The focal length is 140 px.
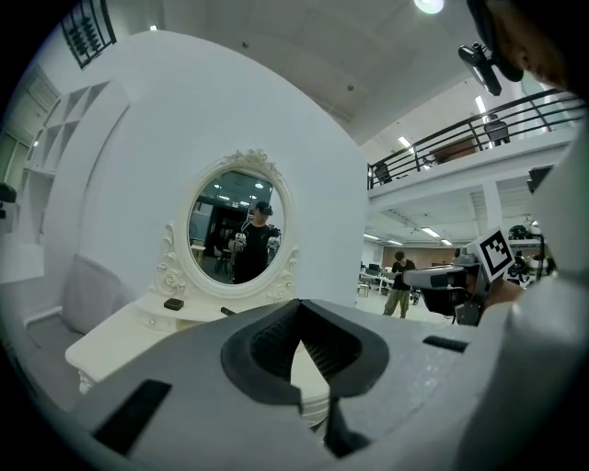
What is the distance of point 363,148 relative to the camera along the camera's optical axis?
172.43 inches

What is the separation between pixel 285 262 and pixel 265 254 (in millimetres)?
106

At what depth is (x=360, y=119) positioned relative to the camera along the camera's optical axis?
3788 millimetres

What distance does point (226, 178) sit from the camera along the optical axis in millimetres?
587

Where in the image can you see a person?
[401,283]

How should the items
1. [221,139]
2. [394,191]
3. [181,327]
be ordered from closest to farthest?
[181,327]
[221,139]
[394,191]

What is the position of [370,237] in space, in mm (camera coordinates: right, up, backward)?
(3109, -203, -5402)

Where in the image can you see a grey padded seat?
[87,290]

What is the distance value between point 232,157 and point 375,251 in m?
6.61

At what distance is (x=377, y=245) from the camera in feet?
19.11

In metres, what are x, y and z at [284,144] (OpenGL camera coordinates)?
(-0.065, 0.508, -0.719)

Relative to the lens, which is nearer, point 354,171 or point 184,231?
point 184,231

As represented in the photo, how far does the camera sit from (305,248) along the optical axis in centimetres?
74.6

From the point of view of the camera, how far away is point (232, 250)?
1.993 feet

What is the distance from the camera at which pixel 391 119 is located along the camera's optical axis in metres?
2.84

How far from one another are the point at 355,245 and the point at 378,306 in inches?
171.72

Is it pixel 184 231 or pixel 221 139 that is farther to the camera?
pixel 221 139

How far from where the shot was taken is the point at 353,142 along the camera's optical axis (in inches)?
38.66

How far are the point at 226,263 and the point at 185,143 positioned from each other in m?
0.62
